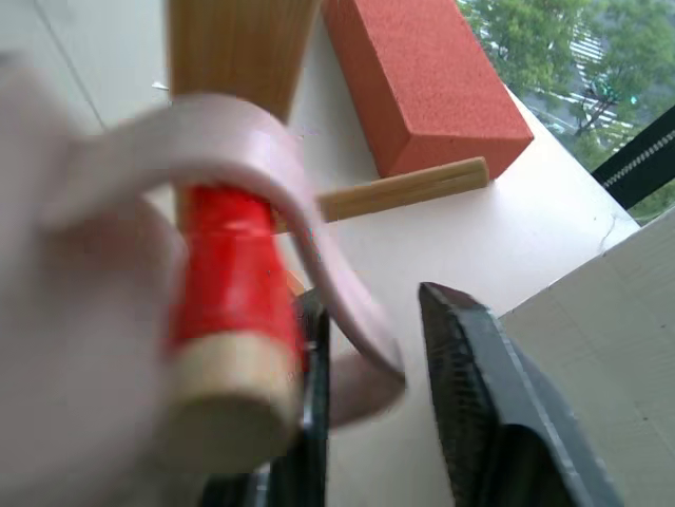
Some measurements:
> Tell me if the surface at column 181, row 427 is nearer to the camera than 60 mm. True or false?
True.
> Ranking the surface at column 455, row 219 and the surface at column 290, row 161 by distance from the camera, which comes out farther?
The surface at column 455, row 219.
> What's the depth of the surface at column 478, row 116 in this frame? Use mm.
294 mm.
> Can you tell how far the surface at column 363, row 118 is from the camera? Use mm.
315 mm.
